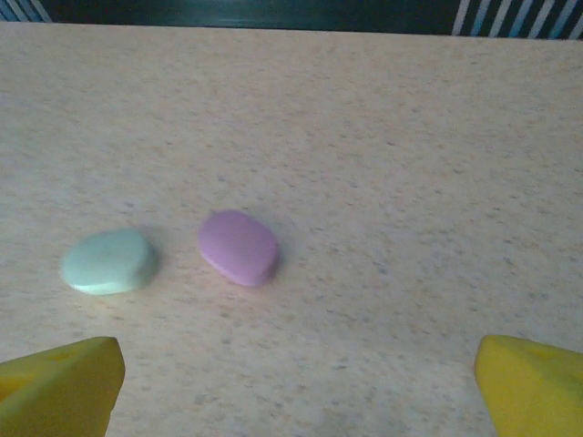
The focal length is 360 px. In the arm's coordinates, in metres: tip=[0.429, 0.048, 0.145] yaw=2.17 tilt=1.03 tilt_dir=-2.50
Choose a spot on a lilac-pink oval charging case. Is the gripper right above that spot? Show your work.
Lilac-pink oval charging case: at (240, 246)
Spot straight below the gripper: (314, 406)
Gap right in the image ≈ -0.045 m
Gap up in the image ≈ 0.095 m
Image right, in the arm's axes = (cos(yaw), sin(yaw)) = (cos(2.17), sin(2.17)) = (-0.564, 0.826)
Image up, in the arm's axes = (-sin(yaw), cos(yaw)) = (-0.826, -0.564)
Move = gap right * image right + gap up * image up = -0.045 * (-0.564, 0.826) + 0.095 * (-0.826, -0.564) = (-0.053, -0.091) m
Target = tip + move = (0.429, 0.048) + (-0.053, -0.091) = (0.376, -0.043) m
Length of the move = sqrt((-0.053)^2 + (-0.091)^2) = 0.105 m
Lined up (within 0.02 m)? 0.105 >= 0.02, so no
